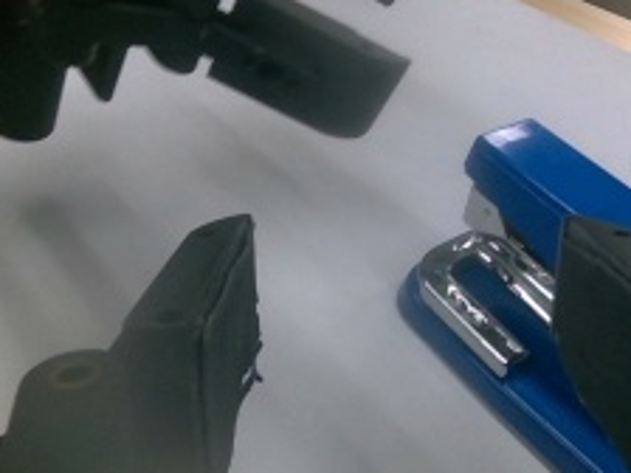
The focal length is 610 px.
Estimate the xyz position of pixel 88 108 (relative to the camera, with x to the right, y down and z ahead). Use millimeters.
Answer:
(-105, -60, 288)

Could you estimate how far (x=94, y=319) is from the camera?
0.194m

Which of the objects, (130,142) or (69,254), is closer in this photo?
(69,254)

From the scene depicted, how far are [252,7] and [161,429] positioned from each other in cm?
9.5

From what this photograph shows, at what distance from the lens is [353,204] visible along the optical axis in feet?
0.782

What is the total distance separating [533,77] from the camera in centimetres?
32.1

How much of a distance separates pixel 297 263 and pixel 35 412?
152mm

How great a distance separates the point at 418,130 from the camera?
0.279m

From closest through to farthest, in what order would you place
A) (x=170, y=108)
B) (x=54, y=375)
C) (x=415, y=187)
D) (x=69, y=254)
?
(x=54, y=375), (x=69, y=254), (x=415, y=187), (x=170, y=108)

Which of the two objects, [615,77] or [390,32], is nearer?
[615,77]

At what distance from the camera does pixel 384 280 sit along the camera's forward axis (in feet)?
0.680

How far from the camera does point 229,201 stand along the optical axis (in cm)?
23.9

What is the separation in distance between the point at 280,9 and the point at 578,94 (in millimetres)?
227

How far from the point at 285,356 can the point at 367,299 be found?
3.4cm

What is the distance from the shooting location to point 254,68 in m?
0.140

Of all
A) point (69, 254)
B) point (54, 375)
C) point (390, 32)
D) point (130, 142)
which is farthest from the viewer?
point (390, 32)

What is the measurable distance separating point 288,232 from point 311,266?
19 millimetres

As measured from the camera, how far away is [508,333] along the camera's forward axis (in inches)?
6.68

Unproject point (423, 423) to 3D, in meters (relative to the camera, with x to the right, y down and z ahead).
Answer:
(0.030, 0.051, 0.167)

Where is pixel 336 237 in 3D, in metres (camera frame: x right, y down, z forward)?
(0.008, 0.000, 0.223)

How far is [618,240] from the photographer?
86 millimetres

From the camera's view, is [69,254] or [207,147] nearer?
[69,254]

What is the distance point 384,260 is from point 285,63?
0.310ft
